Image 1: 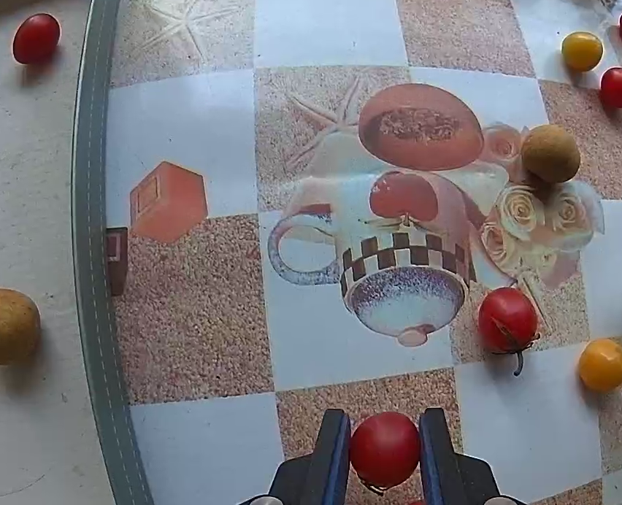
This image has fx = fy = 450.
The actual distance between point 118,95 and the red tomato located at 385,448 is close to 0.17 m.
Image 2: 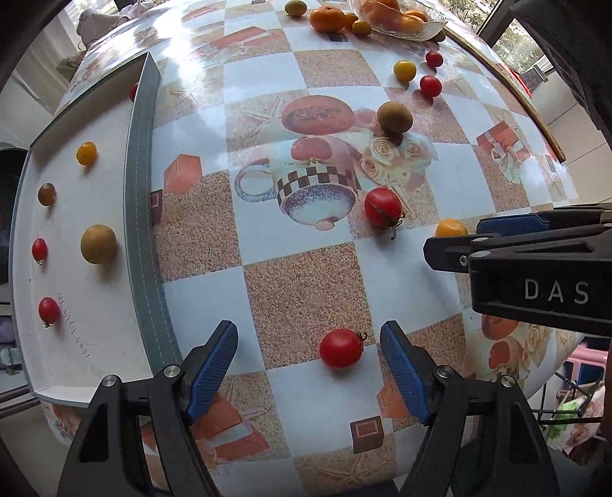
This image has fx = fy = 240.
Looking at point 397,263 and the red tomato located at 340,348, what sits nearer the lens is the red tomato located at 340,348.
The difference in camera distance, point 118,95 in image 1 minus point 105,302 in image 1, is 0.03 m.
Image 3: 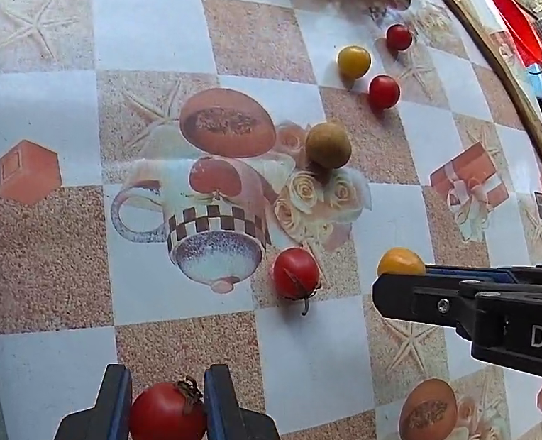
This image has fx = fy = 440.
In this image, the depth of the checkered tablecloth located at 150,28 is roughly 0.22 m.
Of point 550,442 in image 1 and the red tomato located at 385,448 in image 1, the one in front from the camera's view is the red tomato located at 385,448 in image 1.
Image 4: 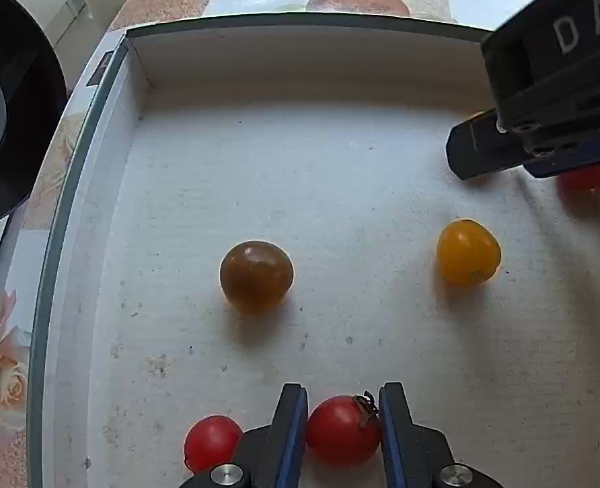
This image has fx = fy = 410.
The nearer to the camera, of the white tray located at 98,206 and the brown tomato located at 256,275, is the brown tomato.
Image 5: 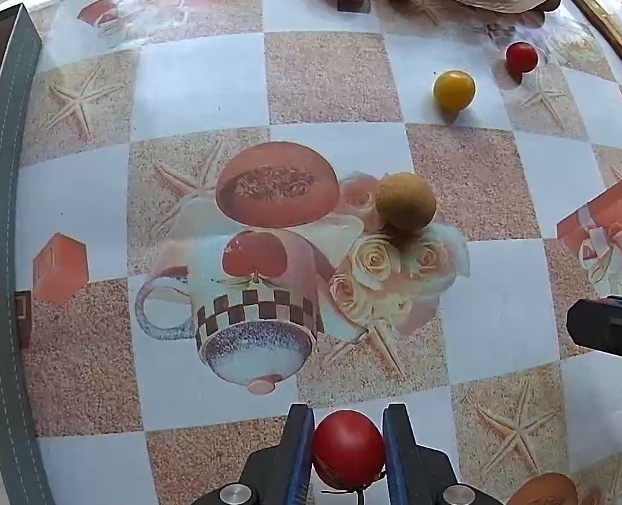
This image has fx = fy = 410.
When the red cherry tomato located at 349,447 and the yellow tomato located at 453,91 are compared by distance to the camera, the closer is the red cherry tomato.
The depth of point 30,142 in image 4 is 0.45 m.
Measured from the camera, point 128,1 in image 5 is 0.20 m away.
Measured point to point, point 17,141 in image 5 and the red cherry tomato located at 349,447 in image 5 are 0.20 m apart.
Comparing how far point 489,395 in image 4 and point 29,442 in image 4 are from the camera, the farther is point 489,395 in image 4.
